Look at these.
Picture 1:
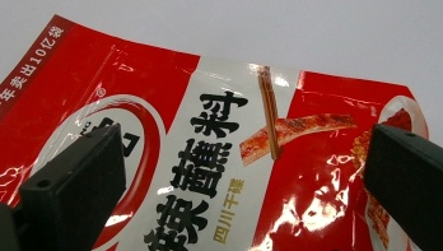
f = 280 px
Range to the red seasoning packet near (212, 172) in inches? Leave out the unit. 4.9
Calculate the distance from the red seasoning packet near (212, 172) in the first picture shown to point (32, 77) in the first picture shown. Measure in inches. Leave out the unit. 4.8
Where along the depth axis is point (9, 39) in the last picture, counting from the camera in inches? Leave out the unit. 7.7
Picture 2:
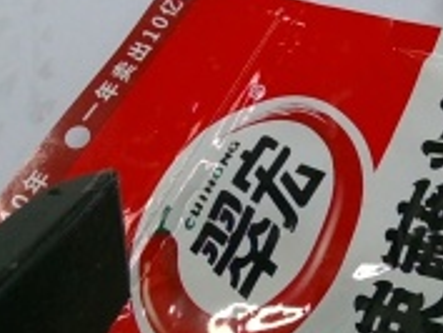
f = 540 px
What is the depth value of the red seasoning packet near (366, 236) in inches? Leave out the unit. 5.4
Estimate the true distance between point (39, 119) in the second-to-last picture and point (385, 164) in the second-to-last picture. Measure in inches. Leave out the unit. 6.4
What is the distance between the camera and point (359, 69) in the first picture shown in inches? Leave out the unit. 6.0
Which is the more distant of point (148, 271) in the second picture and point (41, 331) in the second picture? point (148, 271) in the second picture
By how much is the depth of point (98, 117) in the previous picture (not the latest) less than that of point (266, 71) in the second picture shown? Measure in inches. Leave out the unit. 1.2
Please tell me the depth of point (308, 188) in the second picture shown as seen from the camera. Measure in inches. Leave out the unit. 6.0
